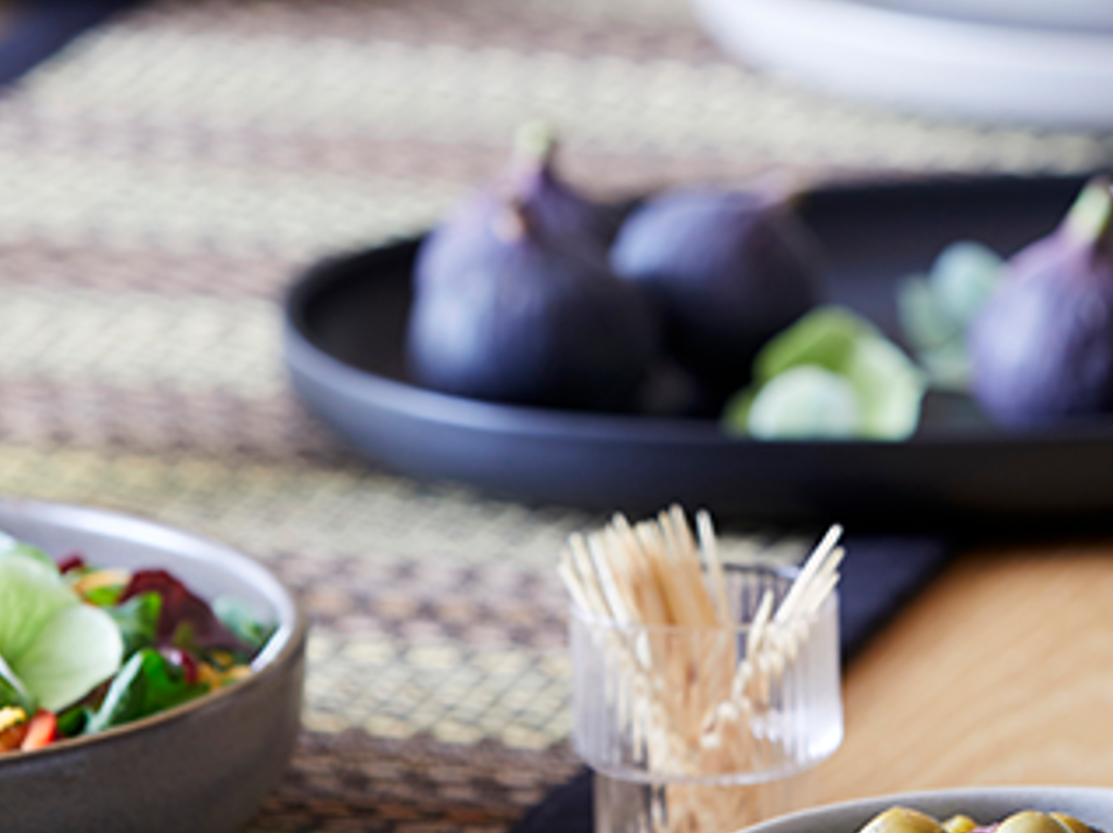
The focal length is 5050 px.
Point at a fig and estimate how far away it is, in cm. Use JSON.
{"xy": [1086, 327], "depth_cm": 109.5}
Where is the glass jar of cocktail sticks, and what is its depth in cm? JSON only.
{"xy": [691, 694], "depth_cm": 91.2}
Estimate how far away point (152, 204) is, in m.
1.355
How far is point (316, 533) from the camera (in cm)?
110.9
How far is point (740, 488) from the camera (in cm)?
107.7
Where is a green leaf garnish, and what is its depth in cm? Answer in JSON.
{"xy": [831, 383], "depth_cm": 110.7}
